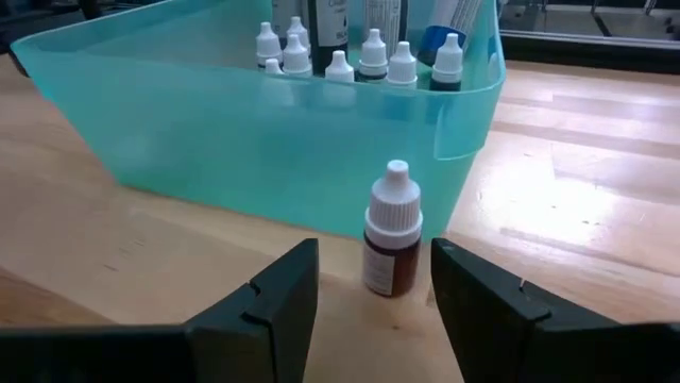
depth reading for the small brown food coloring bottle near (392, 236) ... 0.102 meters
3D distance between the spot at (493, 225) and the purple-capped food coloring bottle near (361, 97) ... not in this picture
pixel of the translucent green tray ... (214, 128)
